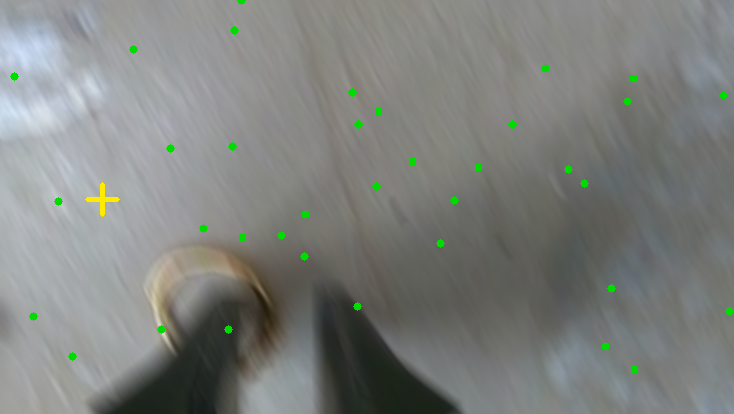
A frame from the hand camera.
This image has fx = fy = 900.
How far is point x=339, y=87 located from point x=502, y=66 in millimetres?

25 mm

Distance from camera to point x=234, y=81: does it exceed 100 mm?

yes

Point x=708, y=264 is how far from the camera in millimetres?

147 mm

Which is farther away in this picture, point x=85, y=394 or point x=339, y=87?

point x=85, y=394

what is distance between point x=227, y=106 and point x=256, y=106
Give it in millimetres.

5 mm

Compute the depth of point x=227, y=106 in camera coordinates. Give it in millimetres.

142 mm

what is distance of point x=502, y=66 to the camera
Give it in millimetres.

138 mm

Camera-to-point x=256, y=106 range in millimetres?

141 mm

